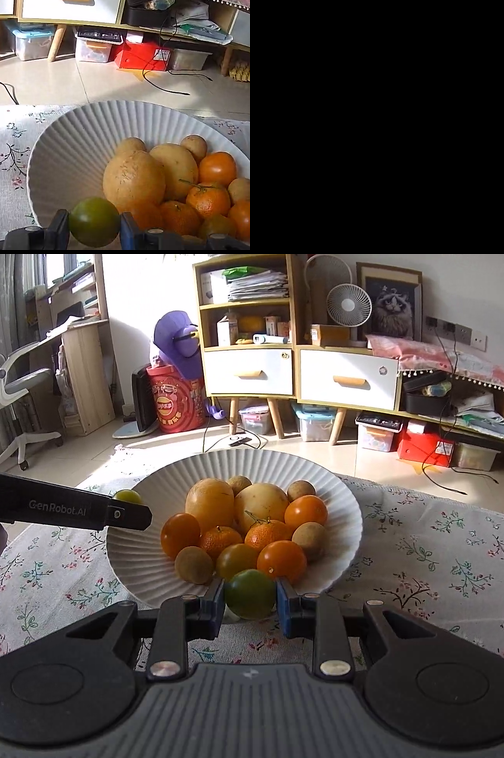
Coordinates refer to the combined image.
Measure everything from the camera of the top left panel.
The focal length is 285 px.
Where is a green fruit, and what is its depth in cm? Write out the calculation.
Pixel: (93, 221)
Opposite edges: (94, 196), (94, 247)
Apparent size = 247 - 196 = 51 px
Real size ~ 2.6 cm
Distance from the camera = focal length * real size / apparent size = 285 * 2.6 / 51 = 14.5 cm
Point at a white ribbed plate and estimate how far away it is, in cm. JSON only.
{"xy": [71, 150], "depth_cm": 23.0}
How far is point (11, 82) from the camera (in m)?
0.95
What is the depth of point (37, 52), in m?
1.07
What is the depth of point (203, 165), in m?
0.23
